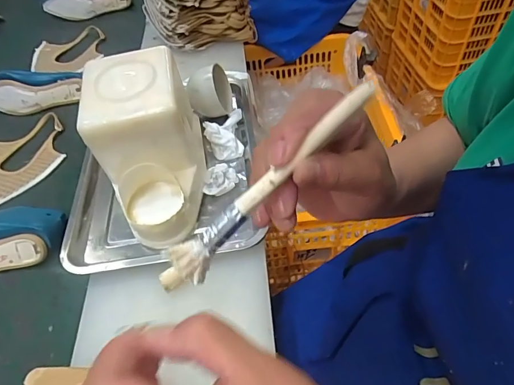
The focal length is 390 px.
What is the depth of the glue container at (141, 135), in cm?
55.7
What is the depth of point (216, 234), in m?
0.20
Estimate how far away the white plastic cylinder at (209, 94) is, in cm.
69.9
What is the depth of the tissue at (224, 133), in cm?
65.7
